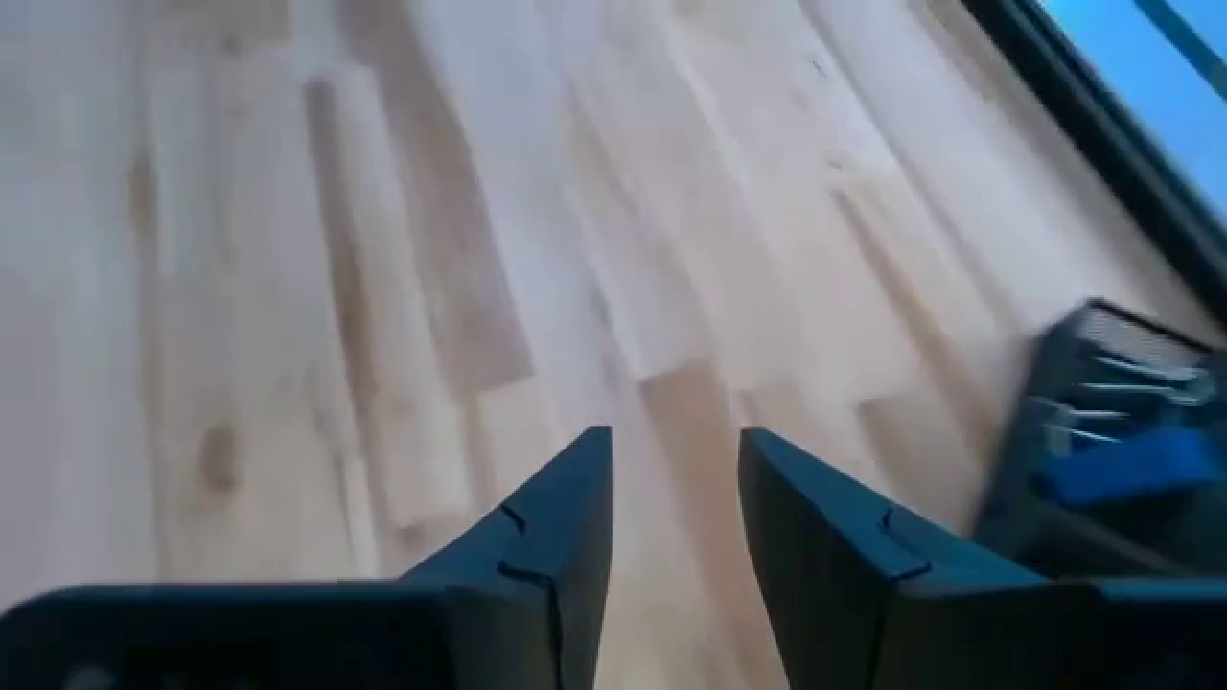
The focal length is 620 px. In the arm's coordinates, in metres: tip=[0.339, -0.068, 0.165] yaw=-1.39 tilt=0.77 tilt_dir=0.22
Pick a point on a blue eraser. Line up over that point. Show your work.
Blue eraser: pixel (1132, 466)
Going straight down, the gripper lands at: (664, 548)
Gap right in the image ≈ 0.186 m
Gap up in the image ≈ 0.029 m
Image right, in the arm's axes = (cos(yaw), sin(yaw)) = (cos(-1.39), sin(-1.39)) = (0.180, -0.984)
Image up, in the arm's axes = (-sin(yaw), cos(yaw)) = (0.984, 0.180)
Move = gap right · image right + gap up · image up = 0.186 · (0.180, -0.984) + 0.029 · (0.984, 0.180) = (0.062, -0.178) m
Target = tip + move = (0.339, -0.068) + (0.062, -0.178) = (0.401, -0.246) m
Distance to move = √(0.062² + (-0.178)²) = 0.188 m
Lined up before the move (within 0.02 m)? 0.188 ≥ 0.02, so no
